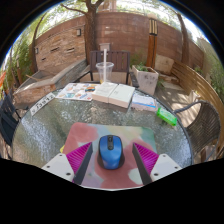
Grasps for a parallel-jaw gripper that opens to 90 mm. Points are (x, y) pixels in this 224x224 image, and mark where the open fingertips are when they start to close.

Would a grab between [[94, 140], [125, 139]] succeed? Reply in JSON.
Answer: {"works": true}

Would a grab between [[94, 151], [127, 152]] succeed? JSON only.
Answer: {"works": true}

